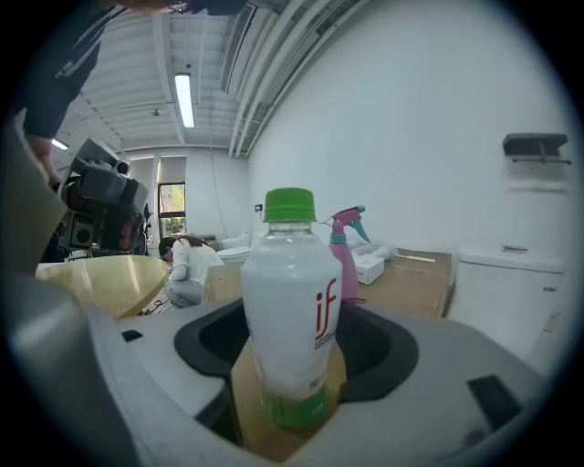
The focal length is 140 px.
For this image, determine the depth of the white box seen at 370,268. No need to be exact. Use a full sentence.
Seen from the camera, the white box seen at 370,268 lies at a depth of 0.3 m.
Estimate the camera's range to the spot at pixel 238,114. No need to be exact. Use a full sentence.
The camera sees the spot at pixel 238,114 at a depth of 1.5 m.
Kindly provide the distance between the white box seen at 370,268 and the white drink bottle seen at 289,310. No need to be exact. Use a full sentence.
The white box seen at 370,268 and the white drink bottle seen at 289,310 sit about 0.3 m from each other.
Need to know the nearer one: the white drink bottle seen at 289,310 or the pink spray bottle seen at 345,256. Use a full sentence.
Comparing the white drink bottle seen at 289,310 and the pink spray bottle seen at 345,256, the smaller distance from the camera belongs to the white drink bottle.
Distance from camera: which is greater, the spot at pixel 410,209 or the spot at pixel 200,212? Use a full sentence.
For the spot at pixel 410,209 versus the spot at pixel 200,212, the deeper object is the spot at pixel 200,212.
